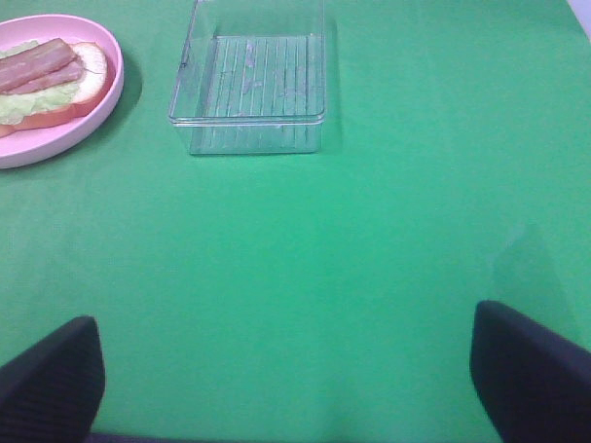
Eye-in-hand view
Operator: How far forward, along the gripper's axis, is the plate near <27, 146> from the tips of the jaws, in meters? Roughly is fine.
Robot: 0.35 meters.
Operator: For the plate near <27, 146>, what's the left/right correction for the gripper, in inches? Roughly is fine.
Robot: Left 9 inches.
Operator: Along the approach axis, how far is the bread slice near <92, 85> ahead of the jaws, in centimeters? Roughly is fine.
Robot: 39 centimeters.
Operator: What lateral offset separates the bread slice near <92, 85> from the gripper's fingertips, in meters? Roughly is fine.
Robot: Left 0.17 meters.
